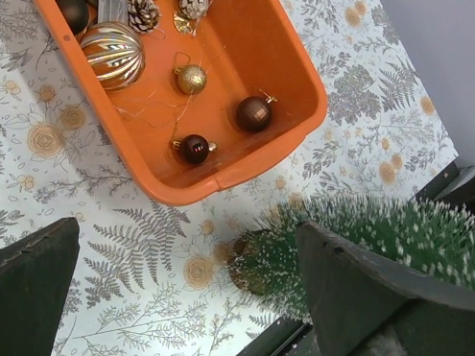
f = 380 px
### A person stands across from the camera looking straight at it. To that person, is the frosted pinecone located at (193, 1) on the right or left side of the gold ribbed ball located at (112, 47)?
left

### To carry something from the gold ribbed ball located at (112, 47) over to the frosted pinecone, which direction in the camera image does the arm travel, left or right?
right

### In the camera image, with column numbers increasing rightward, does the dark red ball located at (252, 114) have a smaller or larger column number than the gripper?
larger

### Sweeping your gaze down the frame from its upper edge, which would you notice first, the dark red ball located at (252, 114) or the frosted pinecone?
the frosted pinecone

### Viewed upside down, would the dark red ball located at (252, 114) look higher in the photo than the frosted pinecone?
yes

